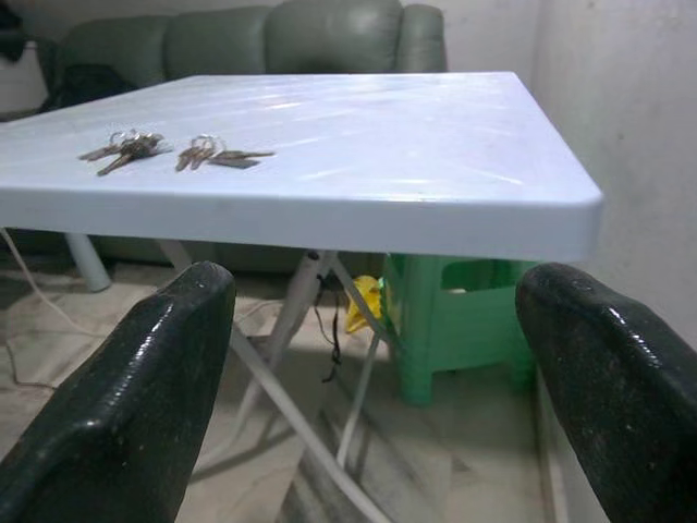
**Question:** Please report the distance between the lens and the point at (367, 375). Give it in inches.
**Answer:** Looks like 42.2 inches.

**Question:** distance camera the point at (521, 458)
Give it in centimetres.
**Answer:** It's about 90.3 centimetres away.

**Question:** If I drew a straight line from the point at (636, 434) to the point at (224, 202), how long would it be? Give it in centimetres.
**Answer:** Roughly 30.8 centimetres in a straight line.

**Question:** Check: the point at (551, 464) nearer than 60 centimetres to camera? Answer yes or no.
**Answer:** No.

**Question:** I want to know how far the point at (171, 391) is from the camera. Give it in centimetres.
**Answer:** Looks like 6.7 centimetres.

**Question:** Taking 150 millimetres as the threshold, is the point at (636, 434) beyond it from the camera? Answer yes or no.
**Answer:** No.

